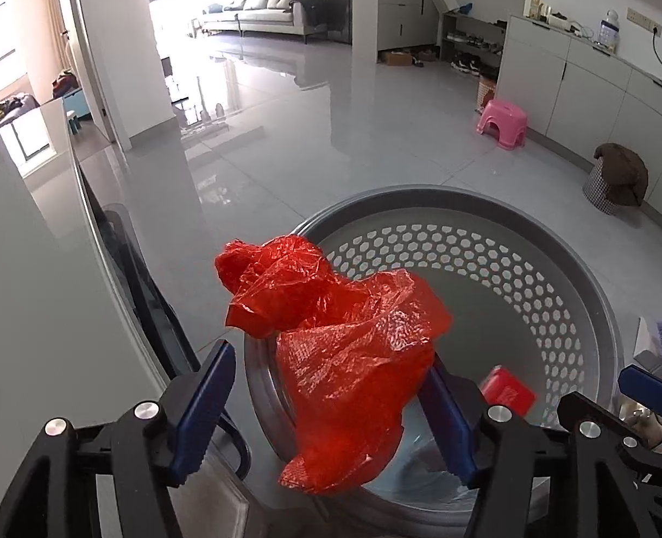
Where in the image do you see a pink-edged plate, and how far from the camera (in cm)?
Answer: No pink-edged plate in view, so I can't say.
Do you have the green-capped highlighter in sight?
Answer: No
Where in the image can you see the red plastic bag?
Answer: (340, 360)
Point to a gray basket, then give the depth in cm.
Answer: (590, 289), 19.8cm
